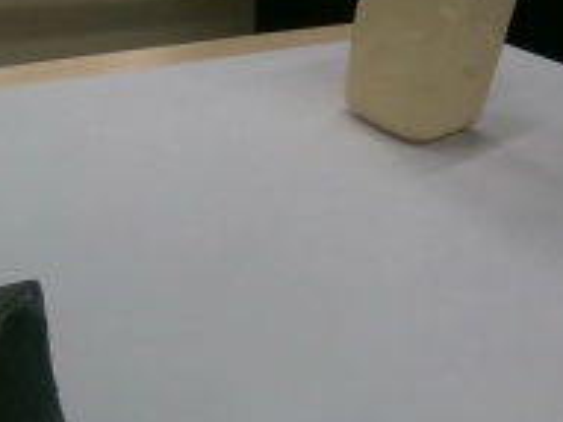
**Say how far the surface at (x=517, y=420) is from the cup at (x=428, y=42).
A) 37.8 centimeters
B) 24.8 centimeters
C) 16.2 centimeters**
B

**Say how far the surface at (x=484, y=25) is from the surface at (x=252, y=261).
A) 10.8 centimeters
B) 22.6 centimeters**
B

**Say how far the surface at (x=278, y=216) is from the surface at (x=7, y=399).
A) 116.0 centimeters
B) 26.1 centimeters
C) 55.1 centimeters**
B

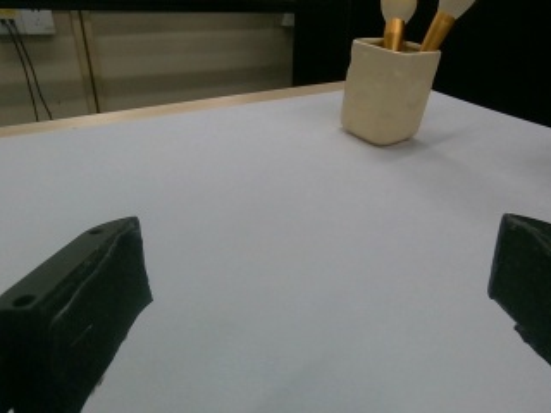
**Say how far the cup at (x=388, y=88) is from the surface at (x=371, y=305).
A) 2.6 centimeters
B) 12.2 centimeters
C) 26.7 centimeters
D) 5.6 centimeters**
C

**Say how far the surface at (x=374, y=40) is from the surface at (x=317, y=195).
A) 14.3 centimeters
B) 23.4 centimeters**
B

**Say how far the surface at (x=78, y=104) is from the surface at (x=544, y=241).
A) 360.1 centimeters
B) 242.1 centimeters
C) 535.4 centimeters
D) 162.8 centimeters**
D

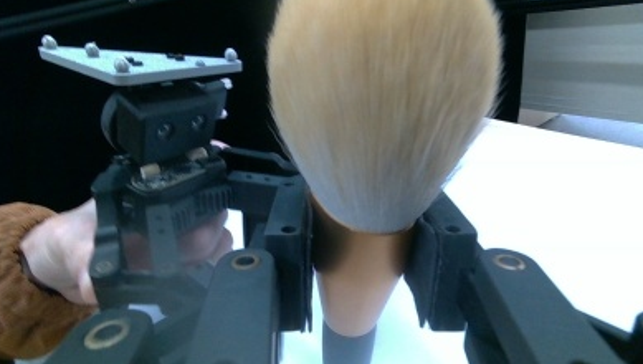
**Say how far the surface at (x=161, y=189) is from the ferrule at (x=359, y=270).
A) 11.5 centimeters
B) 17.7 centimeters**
A

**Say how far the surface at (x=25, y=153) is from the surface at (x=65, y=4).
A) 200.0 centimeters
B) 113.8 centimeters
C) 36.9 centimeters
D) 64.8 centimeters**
C

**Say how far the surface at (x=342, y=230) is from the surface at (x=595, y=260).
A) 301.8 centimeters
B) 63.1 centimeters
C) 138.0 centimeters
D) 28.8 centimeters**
D

